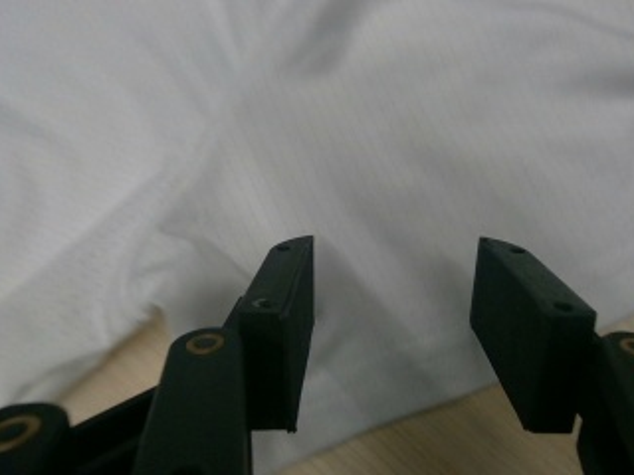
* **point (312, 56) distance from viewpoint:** 128 millimeters
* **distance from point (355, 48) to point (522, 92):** 52 millimeters
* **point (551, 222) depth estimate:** 120 millimeters
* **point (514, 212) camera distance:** 122 millimeters
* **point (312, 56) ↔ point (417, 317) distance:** 82 millimeters
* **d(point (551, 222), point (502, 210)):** 15 millimeters
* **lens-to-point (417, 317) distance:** 119 millimeters
